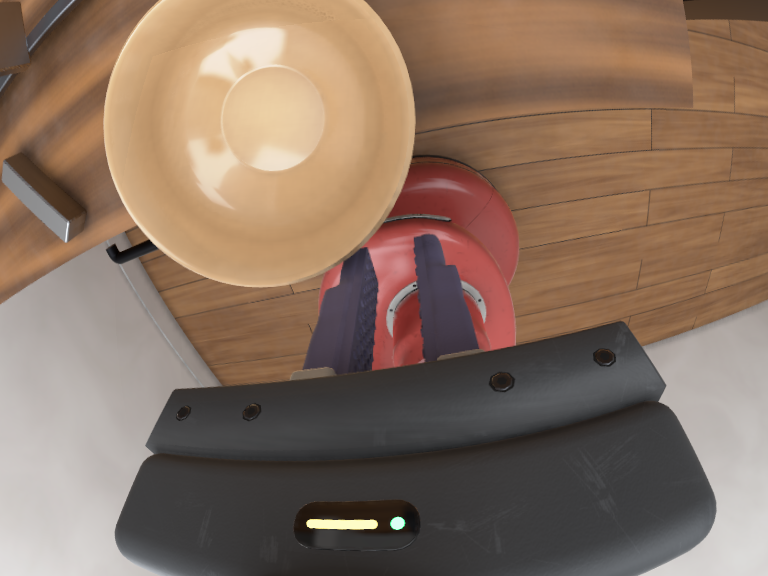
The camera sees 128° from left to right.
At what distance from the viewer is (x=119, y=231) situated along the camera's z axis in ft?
0.57

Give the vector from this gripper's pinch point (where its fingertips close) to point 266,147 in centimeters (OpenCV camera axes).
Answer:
(-6.0, -5.3, -0.9)

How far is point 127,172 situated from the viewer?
4.35 inches

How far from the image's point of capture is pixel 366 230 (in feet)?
0.39

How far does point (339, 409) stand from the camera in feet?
0.20

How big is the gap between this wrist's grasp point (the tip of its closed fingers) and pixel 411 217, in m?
0.36

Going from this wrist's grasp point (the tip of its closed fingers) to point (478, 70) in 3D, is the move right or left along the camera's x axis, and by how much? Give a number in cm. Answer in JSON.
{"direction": "right", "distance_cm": 3.7}

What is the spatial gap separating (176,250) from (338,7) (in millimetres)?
114

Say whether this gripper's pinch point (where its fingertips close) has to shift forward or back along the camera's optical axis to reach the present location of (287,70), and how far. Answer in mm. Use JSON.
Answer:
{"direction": "back", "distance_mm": 29}

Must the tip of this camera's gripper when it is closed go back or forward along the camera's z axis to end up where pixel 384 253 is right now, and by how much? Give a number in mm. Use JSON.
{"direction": "forward", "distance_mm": 349}

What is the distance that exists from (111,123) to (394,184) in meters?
0.12

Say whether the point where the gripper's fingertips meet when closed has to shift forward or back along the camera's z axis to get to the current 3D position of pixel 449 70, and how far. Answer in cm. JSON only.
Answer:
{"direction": "back", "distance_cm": 2.4}

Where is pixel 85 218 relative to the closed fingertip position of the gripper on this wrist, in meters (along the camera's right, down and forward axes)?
(-0.208, -0.035, 0.015)

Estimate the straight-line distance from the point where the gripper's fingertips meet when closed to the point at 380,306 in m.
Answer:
0.40

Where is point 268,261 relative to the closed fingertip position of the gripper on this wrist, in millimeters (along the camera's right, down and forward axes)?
(-54, 1, -13)

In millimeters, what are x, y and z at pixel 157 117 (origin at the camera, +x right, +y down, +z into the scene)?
(-101, -76, 116)

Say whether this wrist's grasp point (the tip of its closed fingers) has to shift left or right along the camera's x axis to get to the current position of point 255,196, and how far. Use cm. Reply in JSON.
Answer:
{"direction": "left", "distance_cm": 6.6}

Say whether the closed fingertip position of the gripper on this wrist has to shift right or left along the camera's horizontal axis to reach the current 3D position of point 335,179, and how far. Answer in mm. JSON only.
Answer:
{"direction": "left", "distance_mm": 26}

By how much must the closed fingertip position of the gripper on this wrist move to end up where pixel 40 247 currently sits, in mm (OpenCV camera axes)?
(-290, -21, 29)

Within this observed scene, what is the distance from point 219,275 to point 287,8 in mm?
112
